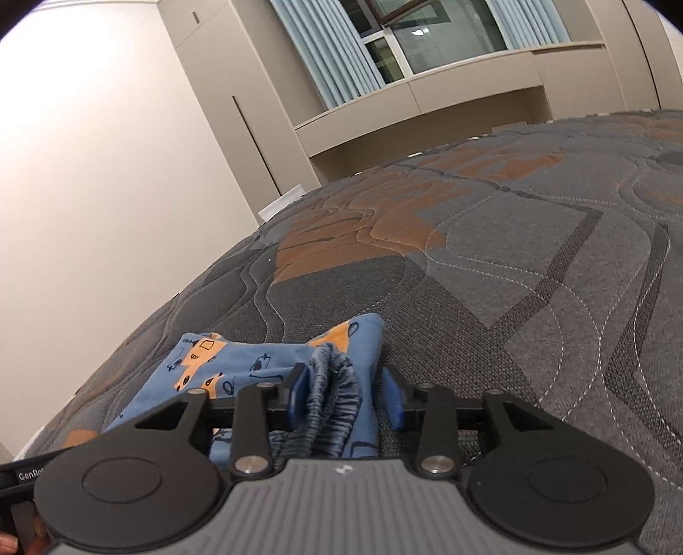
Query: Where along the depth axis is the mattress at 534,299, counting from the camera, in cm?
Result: Approx. 19.5 cm
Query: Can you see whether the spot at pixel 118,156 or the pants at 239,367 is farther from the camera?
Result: The spot at pixel 118,156
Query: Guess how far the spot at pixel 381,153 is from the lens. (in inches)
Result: Approx. 73.4 in
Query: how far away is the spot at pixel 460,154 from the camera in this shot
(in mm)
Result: Approx. 762 mm
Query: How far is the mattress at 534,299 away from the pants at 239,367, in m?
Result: Approx. 0.203 m
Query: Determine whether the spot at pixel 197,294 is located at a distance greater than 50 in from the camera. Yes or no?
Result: No
